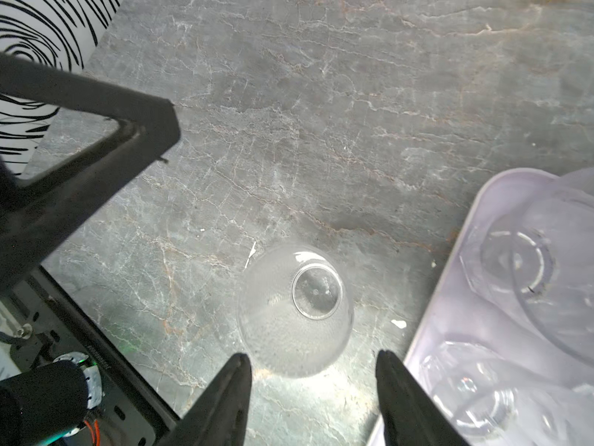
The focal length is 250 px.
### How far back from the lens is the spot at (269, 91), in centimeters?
26.4 centimeters

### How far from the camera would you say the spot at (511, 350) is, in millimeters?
178 millimeters

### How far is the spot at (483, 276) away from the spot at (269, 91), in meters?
0.255 meters

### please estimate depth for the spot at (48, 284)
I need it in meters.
0.312 meters

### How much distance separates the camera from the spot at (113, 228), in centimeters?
29.8 centimeters

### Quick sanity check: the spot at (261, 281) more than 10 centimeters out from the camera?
yes

